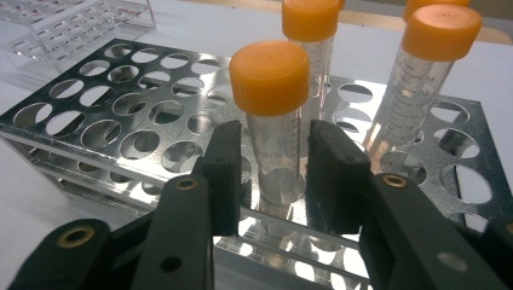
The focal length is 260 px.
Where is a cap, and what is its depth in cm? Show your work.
Pixel: (309, 15)
Edge pixels: (282, 21), (336, 21)
Size in pixels = 336 - 282 = 54 px
Physical size ~ 1.9 cm
Depth = focal length * physical size / size in pixels = 260 * 1.9 / 54 = 9.1 cm
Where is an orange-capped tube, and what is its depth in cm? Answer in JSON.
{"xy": [270, 64], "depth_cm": 6.0}
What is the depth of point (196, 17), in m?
0.399
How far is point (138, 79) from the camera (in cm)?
16.0
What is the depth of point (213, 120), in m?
0.141
